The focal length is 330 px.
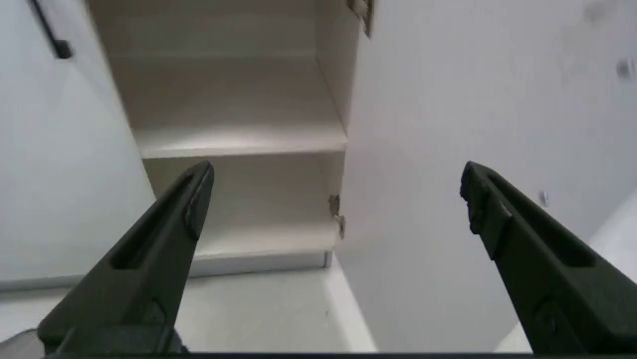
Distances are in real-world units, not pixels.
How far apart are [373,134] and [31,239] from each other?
0.680m

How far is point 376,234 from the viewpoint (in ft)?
1.729

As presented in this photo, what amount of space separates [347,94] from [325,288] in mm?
486

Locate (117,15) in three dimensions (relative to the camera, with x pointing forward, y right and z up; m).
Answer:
(0.758, -0.458, 0.392)

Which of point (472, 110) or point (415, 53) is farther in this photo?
point (415, 53)

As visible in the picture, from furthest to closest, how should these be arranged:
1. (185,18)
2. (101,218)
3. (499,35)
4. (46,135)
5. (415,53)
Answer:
1. (185,18)
2. (101,218)
3. (46,135)
4. (415,53)
5. (499,35)

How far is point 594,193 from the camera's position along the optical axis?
194 millimetres

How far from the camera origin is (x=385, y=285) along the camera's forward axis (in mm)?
523

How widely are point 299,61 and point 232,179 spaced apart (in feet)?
1.192

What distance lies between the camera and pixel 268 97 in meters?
0.723

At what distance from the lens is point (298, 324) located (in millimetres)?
750

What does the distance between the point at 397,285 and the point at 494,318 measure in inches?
7.52

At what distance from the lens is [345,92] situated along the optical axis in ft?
1.941

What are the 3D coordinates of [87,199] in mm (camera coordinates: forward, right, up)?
(590, -411, -32)

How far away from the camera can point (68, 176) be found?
0.555m

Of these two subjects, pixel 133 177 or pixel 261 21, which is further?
pixel 261 21

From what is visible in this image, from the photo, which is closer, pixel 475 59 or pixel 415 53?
pixel 475 59

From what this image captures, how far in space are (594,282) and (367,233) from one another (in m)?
0.502

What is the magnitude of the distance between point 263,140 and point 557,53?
1.511ft

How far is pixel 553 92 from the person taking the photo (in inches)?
8.29

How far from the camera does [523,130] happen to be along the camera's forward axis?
0.779 ft

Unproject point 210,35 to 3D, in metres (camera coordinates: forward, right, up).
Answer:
(0.812, -0.259, 0.368)

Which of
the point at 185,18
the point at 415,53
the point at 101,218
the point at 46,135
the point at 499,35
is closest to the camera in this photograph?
the point at 499,35
